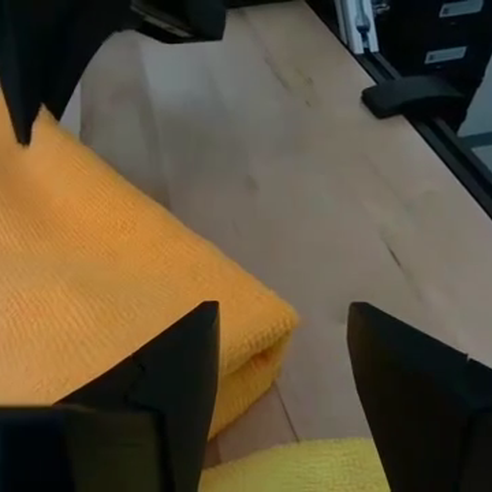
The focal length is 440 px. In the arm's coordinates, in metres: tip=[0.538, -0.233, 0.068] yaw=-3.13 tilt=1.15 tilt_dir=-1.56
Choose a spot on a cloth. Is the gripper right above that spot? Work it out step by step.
Cloth: pixel (313, 465)
Where the gripper would land: (285, 429)
Offset right in the image ≈ 0.008 m
Offset up in the image ≈ -0.014 m
Image right, in the arm's axes = (cos(yaw), sin(yaw)) = (cos(-3.13), sin(-3.13)) = (-1.000, -0.012)
Image up, in the arm's axes = (-sin(yaw), cos(yaw)) = (0.012, -1.000)
Move = offset right * image right + offset up * image up = 0.008 * (-1.000, -0.012) + (-0.014) * (0.012, -1.000) = (-0.008, 0.014) m
Goal = tip + move = (0.538, -0.233) + (-0.008, 0.014) = (0.530, -0.219) m
Length of the move = sqrt((-0.008)^2 + 0.014^2) = 0.016 m
Lined up (within 0.02 m)? 0.016 < 0.02, so yes
